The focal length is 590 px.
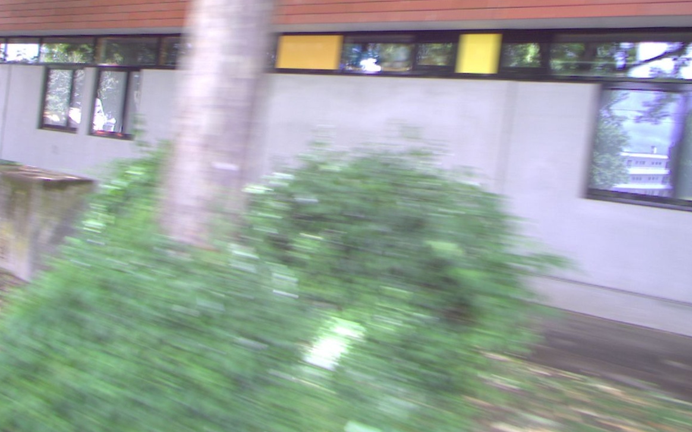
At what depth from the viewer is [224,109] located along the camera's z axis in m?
3.21

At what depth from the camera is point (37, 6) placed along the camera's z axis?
13469mm

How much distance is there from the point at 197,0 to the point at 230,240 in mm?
1335

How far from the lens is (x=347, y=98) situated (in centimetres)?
999

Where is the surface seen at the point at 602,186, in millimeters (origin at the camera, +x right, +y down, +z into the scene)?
(3519, -398, 8255)

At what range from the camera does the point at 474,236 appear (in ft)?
12.0

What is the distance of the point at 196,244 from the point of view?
324cm

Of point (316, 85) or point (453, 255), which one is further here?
point (316, 85)

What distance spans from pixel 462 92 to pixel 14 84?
1196 cm

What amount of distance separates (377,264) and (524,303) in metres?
1.00

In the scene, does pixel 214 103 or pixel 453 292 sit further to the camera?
pixel 453 292

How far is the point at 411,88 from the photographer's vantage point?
31.1 feet

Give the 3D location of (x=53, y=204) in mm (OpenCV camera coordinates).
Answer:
(-2901, -110, 5670)

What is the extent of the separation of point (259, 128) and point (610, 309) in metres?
6.43

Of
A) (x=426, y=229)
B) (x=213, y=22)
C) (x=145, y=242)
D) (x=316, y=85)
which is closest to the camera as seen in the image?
(x=213, y=22)

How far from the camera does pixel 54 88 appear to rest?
1437cm

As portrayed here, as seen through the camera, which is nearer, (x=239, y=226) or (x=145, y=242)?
(x=239, y=226)

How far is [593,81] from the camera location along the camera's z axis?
8223 mm

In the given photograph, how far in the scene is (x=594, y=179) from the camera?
8.23 m

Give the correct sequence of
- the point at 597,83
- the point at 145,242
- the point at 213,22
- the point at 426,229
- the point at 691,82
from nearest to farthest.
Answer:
the point at 213,22 → the point at 145,242 → the point at 426,229 → the point at 691,82 → the point at 597,83

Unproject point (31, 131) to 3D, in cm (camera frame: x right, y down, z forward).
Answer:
(-792, -206, 1432)

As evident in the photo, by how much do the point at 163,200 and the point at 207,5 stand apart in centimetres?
120

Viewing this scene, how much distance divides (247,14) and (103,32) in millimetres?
10988
